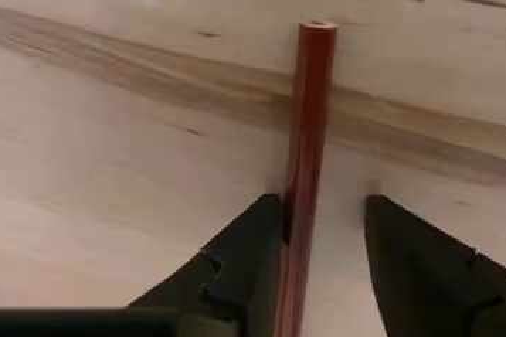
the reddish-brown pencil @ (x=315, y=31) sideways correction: left: 0.2 inches
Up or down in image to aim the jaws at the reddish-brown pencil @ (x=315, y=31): up
